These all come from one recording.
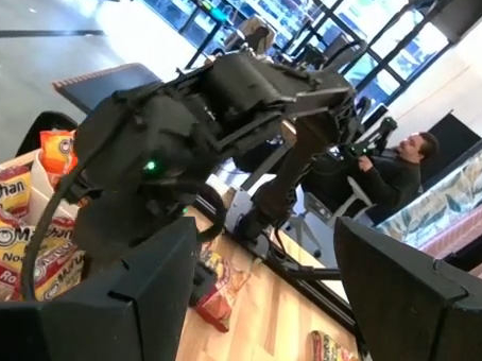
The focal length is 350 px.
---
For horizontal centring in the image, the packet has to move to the right.
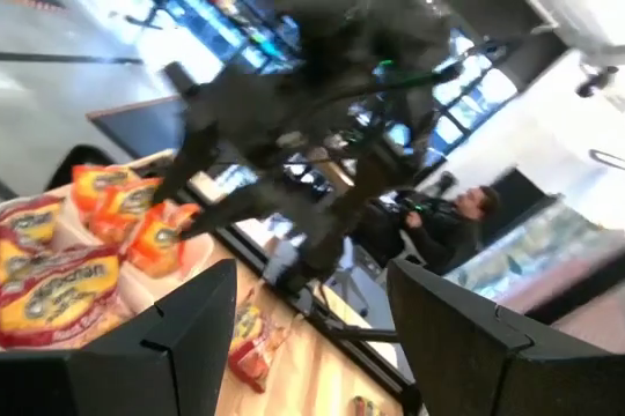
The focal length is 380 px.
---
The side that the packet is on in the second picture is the left.
